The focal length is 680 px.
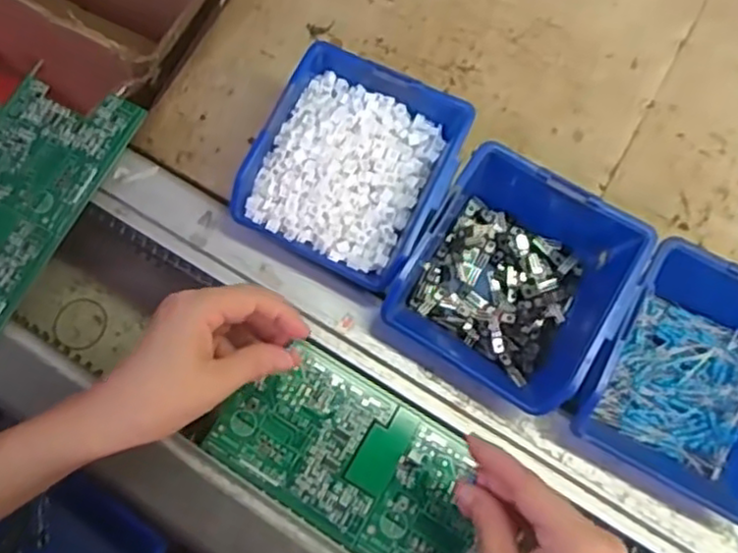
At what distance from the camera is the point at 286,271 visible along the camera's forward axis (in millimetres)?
461

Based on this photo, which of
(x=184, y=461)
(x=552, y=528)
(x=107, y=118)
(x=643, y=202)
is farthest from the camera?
(x=643, y=202)

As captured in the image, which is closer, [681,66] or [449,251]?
[449,251]

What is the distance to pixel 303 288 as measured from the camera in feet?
1.501

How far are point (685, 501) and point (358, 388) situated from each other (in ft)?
0.664

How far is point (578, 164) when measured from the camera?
0.522m

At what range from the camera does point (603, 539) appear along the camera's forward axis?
0.347 meters

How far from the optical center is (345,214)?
449mm

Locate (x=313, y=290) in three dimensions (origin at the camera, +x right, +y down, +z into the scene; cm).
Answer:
(-3.9, 0.9, 46.0)

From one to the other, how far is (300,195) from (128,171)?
127mm

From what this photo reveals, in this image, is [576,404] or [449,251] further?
[449,251]

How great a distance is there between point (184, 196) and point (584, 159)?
0.286 m

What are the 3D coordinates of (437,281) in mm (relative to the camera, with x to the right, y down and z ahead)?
(44, 3, 487)

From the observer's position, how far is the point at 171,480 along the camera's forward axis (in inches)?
16.50

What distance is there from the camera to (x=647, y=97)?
541 millimetres

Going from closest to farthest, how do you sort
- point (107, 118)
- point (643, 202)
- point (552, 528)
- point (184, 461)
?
point (552, 528), point (184, 461), point (107, 118), point (643, 202)

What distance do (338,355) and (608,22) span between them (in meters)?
0.329

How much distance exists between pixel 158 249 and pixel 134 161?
2.61 inches

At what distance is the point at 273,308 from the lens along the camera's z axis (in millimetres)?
379

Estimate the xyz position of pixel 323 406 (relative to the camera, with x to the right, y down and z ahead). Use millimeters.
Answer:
(-31, 84, 450)

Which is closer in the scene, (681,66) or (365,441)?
(365,441)

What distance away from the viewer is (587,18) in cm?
55.3

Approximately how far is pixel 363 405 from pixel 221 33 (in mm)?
300
